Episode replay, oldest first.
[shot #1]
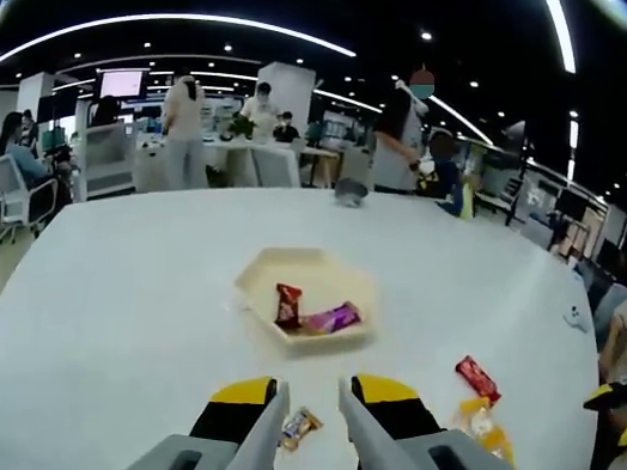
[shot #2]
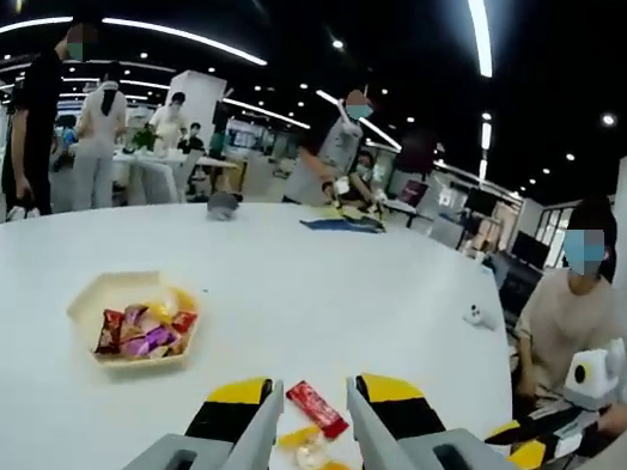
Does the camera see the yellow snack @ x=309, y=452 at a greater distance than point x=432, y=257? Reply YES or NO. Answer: NO
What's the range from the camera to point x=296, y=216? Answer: 113.7 cm
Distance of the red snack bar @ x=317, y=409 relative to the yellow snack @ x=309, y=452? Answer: 6.2 cm
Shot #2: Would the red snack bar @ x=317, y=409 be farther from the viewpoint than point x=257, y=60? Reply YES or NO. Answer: NO
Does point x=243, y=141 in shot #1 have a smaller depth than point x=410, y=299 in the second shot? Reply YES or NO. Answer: NO
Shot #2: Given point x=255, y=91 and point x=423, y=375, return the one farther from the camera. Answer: point x=255, y=91
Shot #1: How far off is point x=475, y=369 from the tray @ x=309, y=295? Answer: 26.6 cm
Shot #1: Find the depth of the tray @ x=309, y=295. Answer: 36.6 cm
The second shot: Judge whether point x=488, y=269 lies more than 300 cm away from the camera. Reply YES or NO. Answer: NO
